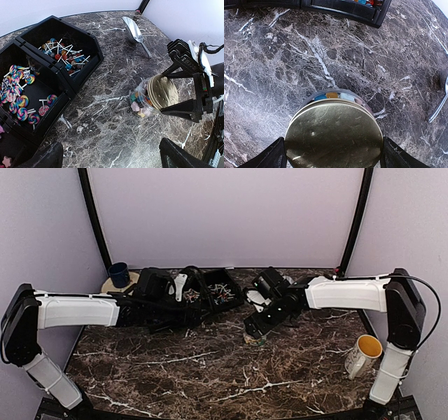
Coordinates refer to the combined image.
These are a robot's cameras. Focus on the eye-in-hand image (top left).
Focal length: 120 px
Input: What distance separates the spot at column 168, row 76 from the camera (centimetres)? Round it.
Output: 25 centimetres
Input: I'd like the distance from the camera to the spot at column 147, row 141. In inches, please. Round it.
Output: 10 inches
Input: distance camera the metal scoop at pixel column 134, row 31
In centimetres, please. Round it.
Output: 38 centimetres
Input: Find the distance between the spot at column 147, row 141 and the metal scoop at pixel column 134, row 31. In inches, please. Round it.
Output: 13 inches
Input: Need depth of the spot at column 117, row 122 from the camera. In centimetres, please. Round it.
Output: 26 centimetres
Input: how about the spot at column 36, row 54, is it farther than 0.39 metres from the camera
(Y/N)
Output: N
